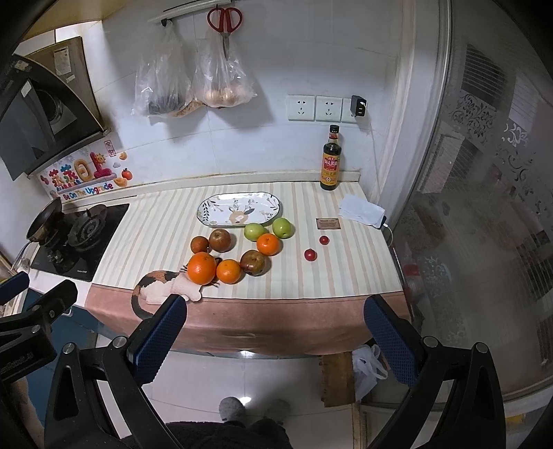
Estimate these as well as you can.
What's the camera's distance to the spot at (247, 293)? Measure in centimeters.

Maybe 51.9 cm.

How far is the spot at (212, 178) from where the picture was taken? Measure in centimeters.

It's 79.8 cm away.

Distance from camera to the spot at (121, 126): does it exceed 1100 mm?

no

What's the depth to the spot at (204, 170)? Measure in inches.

That's 30.8 in.

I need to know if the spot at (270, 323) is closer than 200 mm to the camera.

no

